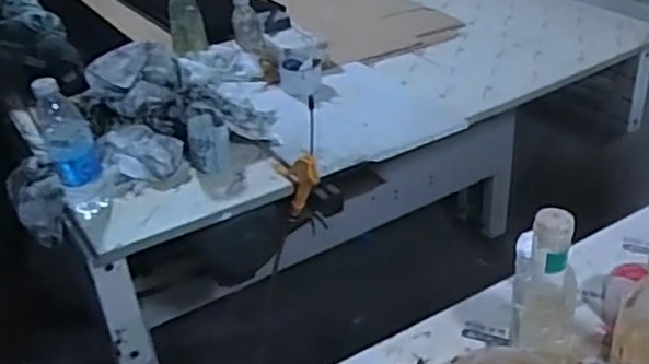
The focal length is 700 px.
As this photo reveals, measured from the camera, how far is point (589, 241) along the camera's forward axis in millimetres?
1010

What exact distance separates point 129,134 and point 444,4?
101.6 cm

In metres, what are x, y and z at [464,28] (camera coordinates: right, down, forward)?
(0.351, -0.385, 1.730)

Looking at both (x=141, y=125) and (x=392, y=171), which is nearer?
(x=141, y=125)

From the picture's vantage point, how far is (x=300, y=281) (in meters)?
1.904

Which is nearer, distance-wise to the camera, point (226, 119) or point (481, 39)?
point (226, 119)

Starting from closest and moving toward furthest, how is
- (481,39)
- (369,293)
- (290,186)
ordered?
(290,186) → (481,39) → (369,293)

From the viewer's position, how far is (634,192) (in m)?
1.800

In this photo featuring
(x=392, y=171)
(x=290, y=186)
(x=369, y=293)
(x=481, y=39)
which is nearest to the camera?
(x=290, y=186)

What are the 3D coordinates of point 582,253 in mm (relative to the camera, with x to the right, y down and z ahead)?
(373, 103, 982)

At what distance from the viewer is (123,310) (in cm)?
114.6

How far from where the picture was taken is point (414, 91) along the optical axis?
1435mm

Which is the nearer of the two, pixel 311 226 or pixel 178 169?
pixel 178 169

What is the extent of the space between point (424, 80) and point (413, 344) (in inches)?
29.95

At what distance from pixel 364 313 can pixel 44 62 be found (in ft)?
3.814

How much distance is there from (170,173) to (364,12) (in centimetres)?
101.5

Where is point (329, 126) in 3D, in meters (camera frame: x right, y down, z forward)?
(0.011, -0.102, 1.287)

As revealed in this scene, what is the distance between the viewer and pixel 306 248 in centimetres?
184.2

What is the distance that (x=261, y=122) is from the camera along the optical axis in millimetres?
1290

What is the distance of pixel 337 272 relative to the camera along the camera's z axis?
2017 millimetres

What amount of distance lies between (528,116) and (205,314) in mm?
1128

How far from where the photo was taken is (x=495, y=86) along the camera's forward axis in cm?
143.9

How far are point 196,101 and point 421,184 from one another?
0.928m
